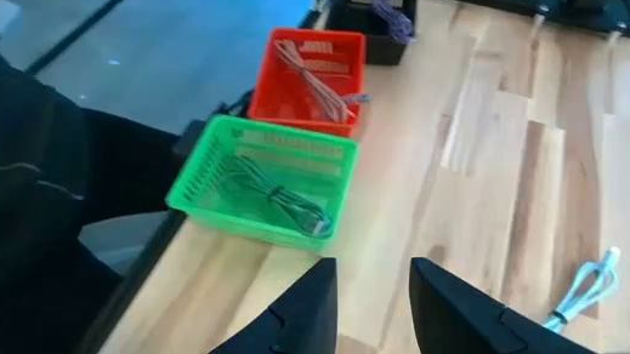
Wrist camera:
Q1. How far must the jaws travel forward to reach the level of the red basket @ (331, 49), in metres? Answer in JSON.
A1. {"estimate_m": 0.422}

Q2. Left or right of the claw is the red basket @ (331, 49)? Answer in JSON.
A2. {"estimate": "left"}

